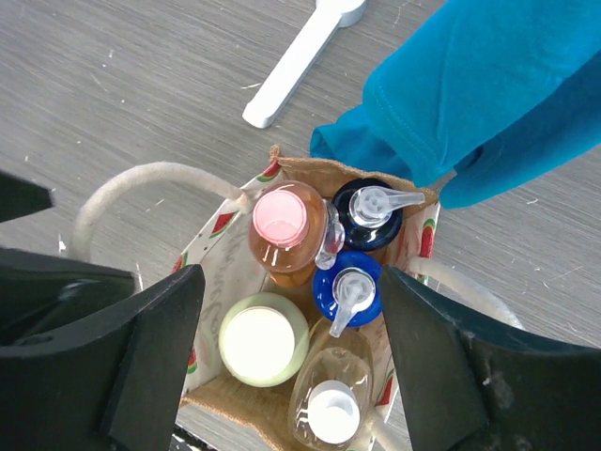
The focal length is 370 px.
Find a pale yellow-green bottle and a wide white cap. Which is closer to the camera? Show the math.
Pale yellow-green bottle: at (264, 333), depth ~ 24.3 cm
Wide white cap: at (332, 409), depth ~ 21.1 cm
Compare the depths: 21.1 < 24.3
Answer: wide white cap
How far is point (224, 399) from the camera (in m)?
0.265
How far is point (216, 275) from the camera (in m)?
0.328
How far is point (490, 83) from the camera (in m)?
0.136
